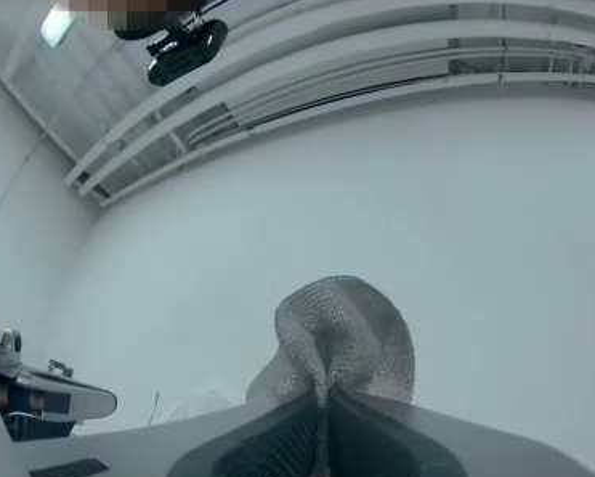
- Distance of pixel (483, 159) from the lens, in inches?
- Close to 28.8 inches.
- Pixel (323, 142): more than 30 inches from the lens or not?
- Yes
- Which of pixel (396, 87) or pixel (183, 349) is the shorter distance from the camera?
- Pretty sure it's pixel (183, 349).
